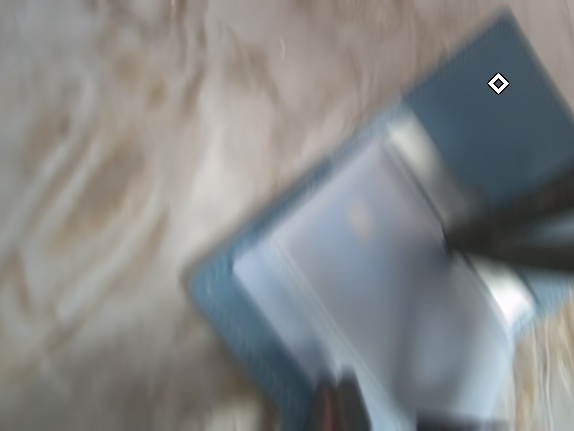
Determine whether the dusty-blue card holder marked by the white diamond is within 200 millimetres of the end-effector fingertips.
yes
